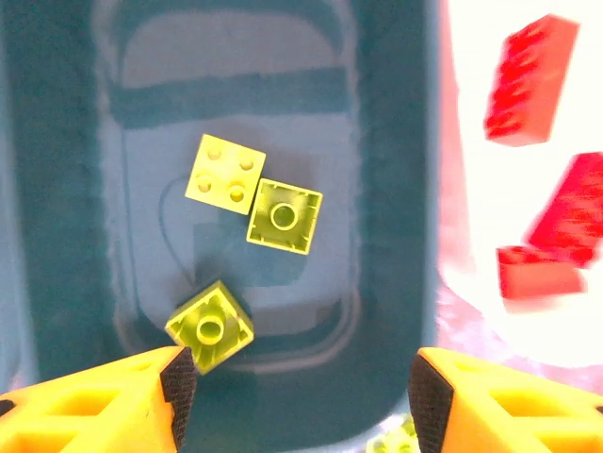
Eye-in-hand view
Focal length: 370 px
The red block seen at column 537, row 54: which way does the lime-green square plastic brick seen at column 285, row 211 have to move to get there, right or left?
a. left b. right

b

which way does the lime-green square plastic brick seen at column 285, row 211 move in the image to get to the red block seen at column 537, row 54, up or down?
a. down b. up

b

